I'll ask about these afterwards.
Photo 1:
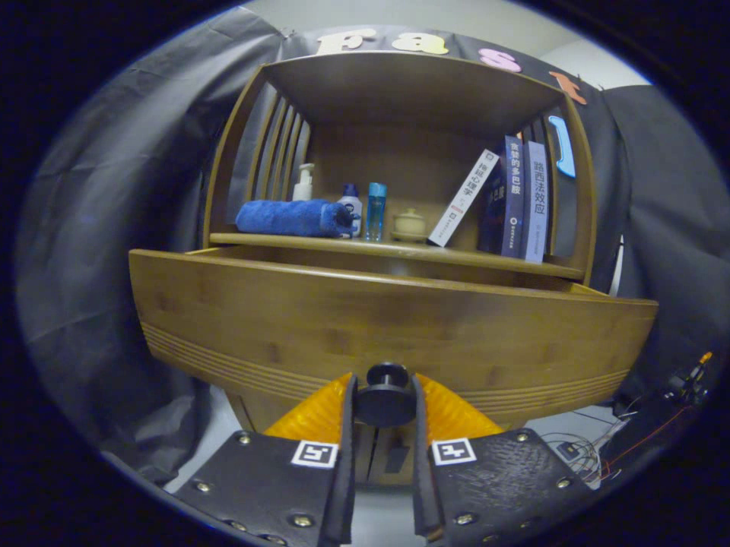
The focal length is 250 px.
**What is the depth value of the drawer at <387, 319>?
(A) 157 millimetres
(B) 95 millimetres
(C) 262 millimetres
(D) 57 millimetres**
A

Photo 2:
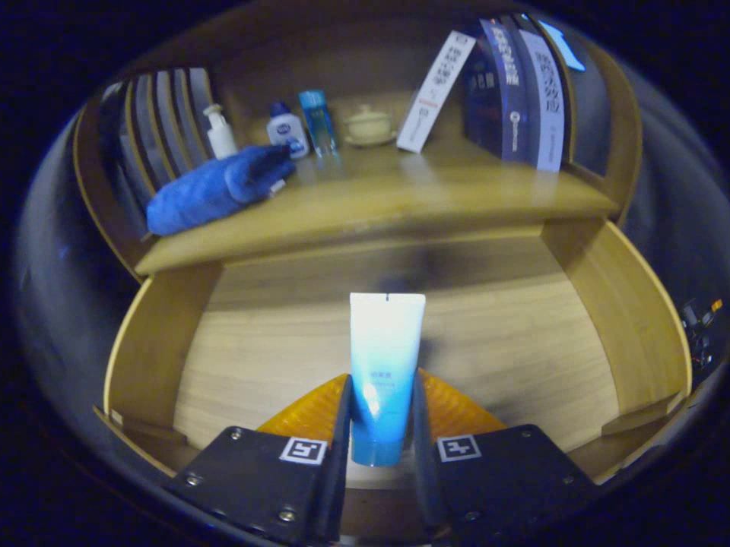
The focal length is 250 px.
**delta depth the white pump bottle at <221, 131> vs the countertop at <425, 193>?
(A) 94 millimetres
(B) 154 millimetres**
A

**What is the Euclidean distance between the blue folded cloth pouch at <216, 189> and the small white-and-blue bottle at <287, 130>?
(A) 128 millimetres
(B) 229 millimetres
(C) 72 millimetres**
B

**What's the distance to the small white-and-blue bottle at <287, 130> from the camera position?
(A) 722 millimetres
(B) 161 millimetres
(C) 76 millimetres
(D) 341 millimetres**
D

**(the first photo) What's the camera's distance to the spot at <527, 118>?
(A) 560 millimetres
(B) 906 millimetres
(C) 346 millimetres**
C

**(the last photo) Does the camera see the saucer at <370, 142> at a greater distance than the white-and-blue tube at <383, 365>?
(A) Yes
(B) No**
A

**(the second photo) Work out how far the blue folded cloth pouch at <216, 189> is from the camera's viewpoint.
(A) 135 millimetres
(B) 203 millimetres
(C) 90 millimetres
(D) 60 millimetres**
B

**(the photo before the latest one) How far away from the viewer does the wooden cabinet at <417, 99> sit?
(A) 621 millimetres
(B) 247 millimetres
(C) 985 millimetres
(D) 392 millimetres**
D

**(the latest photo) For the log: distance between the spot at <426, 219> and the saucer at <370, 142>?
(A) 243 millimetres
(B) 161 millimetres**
A

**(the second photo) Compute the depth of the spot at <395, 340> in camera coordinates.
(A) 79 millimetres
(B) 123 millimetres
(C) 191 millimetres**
B

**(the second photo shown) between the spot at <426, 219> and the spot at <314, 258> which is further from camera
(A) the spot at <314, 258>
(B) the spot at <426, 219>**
A

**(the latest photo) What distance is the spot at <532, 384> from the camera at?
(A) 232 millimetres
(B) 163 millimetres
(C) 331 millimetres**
B

